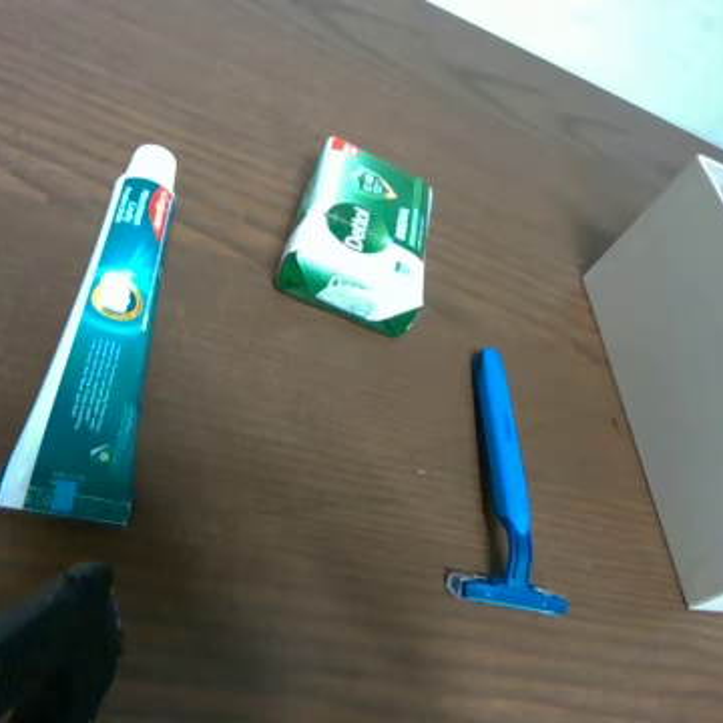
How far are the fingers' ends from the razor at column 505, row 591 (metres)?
0.133

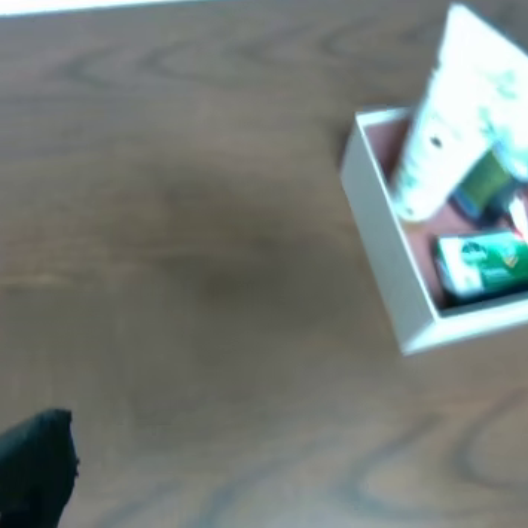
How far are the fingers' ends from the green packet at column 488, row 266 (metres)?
0.379

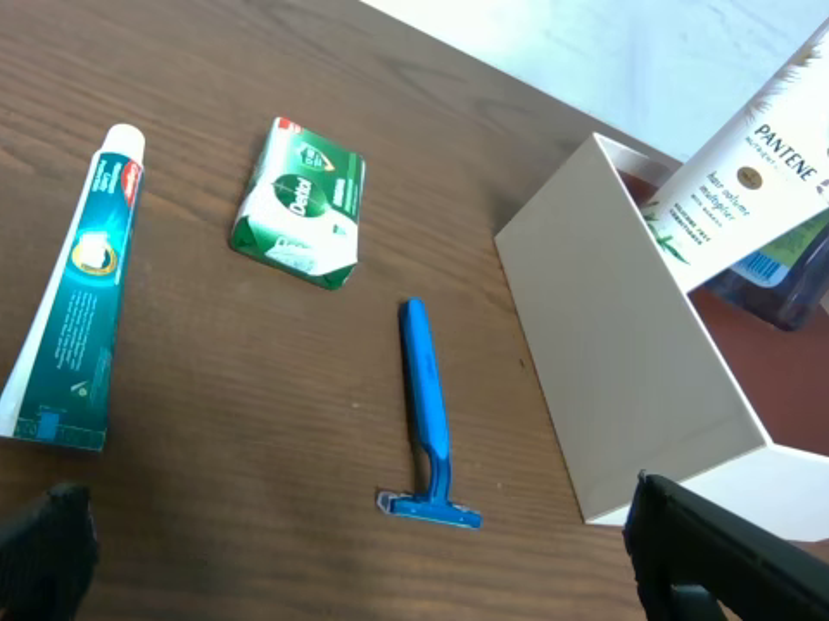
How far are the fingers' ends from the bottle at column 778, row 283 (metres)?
0.324

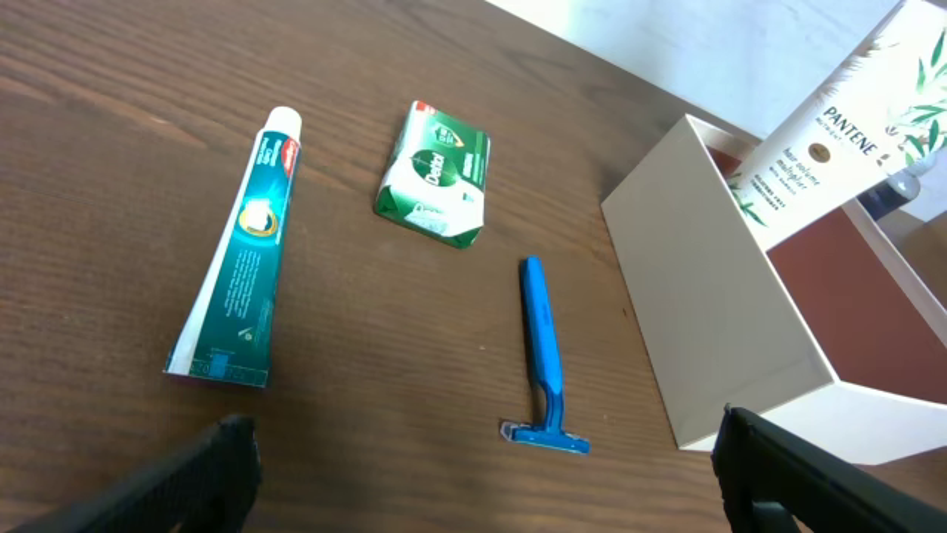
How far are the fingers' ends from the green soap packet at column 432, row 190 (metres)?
0.178

